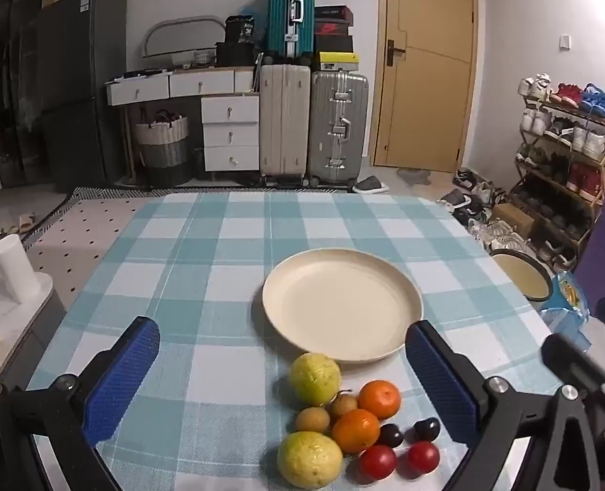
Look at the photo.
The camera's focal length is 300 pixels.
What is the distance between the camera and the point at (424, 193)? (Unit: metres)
2.20 m.
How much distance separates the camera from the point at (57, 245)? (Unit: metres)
1.23 m.
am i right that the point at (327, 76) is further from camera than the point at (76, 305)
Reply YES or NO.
YES.
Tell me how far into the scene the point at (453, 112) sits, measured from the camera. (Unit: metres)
2.47 m.
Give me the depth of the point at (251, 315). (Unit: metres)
0.37 m.
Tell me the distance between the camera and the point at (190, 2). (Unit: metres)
1.65 m.
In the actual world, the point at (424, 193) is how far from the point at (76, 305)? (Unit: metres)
2.34 m.
